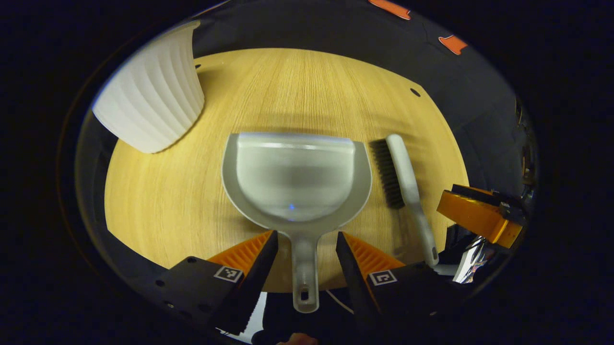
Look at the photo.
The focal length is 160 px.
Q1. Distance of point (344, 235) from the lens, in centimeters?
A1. 12.2

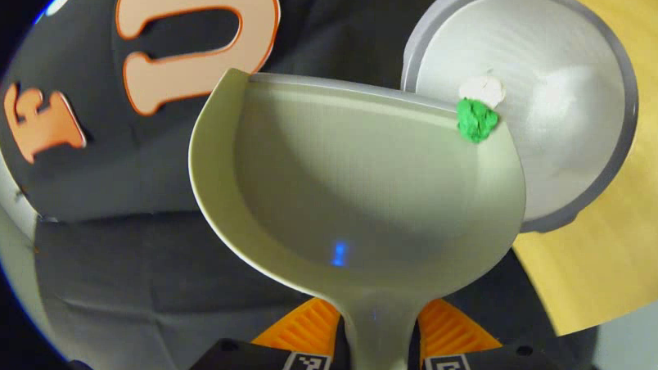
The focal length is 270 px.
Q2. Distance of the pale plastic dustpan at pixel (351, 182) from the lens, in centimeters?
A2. 16.7

